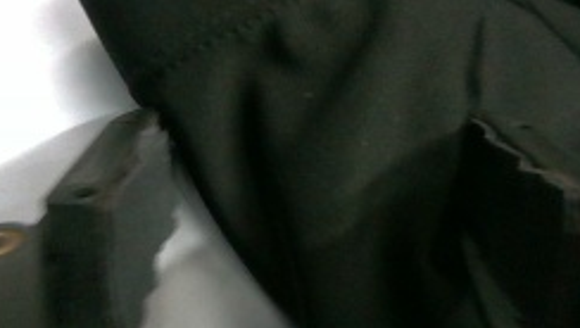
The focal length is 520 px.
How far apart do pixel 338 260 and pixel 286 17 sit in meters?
0.045

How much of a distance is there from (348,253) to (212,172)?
0.028 m

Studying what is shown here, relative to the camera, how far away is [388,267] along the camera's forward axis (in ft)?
0.313

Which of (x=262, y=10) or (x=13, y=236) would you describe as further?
(x=262, y=10)

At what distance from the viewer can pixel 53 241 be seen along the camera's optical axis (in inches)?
2.61

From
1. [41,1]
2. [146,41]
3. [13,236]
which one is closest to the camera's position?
[13,236]

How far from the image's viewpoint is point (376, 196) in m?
0.096

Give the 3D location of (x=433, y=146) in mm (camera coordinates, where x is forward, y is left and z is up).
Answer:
(104, -28, 4)

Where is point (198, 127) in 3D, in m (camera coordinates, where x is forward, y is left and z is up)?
(0.091, 0.016, 0.007)

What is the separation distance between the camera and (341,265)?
0.092 meters

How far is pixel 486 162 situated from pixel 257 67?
44mm

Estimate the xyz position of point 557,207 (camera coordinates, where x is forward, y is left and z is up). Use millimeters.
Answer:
(74, -37, -6)

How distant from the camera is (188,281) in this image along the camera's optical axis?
0.104m

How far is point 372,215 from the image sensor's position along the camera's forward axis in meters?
0.095

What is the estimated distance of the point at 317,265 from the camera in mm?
91

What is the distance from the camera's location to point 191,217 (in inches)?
3.73

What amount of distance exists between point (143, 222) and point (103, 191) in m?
0.011

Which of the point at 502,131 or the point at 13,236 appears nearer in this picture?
the point at 13,236

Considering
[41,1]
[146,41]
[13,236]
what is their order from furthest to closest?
[41,1]
[146,41]
[13,236]

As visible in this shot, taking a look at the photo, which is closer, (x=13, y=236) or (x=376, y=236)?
(x=13, y=236)

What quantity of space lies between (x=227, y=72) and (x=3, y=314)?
5.3 centimetres

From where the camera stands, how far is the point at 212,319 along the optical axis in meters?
0.103

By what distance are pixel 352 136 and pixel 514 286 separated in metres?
0.036
